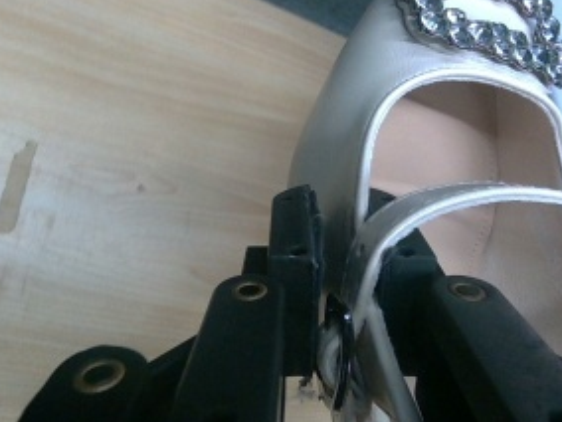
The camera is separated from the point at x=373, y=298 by 8.2cm.
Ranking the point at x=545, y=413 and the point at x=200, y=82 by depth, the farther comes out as the point at x=200, y=82.
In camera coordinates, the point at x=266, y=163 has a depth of 31.0cm.
